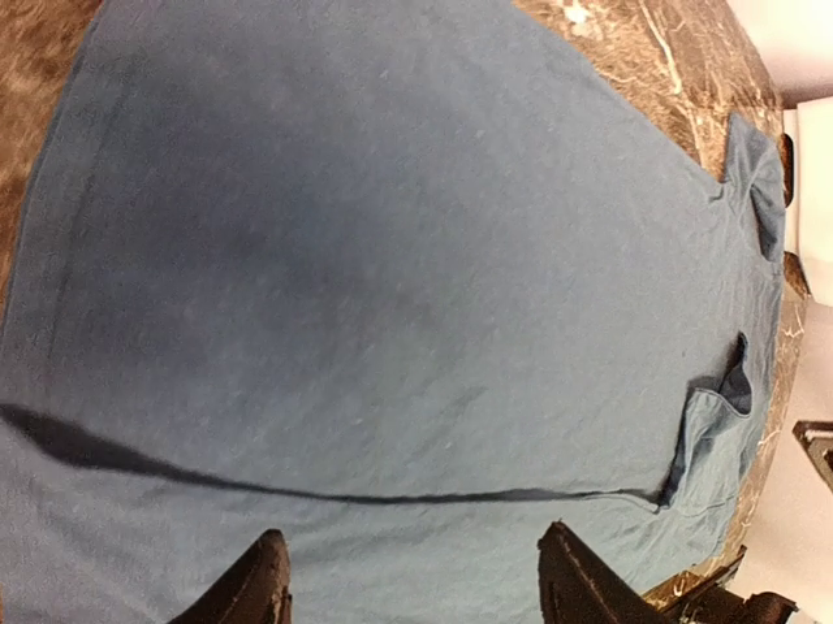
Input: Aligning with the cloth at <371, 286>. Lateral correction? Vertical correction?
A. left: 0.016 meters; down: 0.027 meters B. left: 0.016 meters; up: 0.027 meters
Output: B. left: 0.016 meters; up: 0.027 meters
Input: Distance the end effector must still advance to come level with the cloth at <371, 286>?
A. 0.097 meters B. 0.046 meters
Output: A. 0.097 meters
